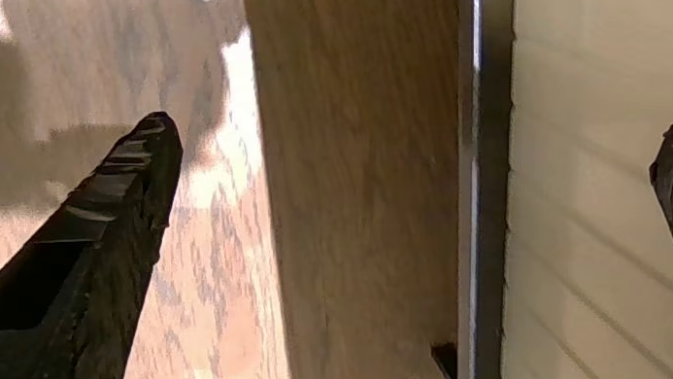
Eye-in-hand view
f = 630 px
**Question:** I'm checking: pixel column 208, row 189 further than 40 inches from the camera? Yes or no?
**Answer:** no

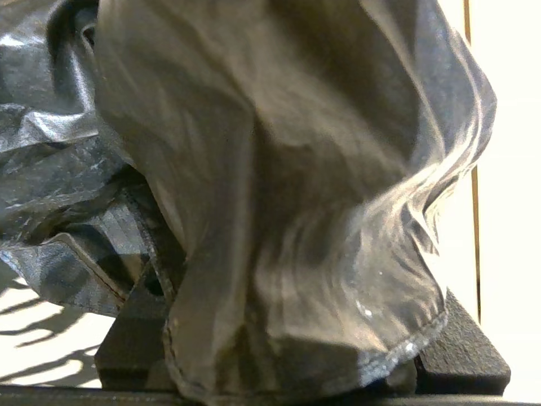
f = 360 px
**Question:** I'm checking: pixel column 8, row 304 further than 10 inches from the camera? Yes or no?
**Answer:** yes

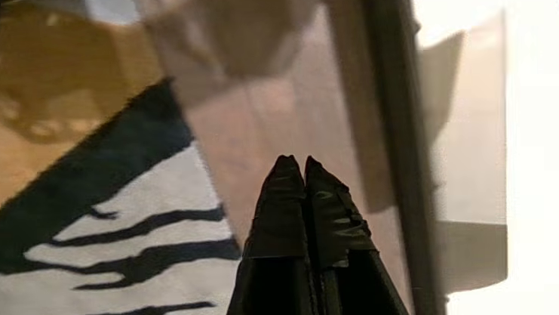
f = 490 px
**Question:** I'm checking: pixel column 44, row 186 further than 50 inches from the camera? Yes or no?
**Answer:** no

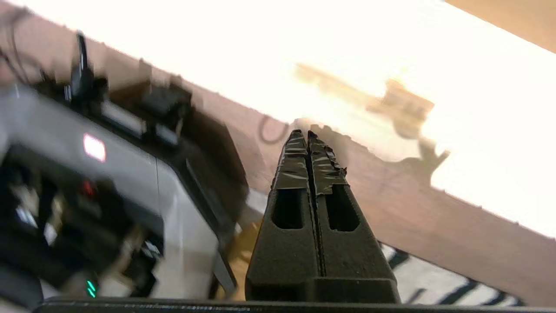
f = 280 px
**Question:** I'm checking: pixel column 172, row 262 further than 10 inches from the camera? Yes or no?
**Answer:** yes

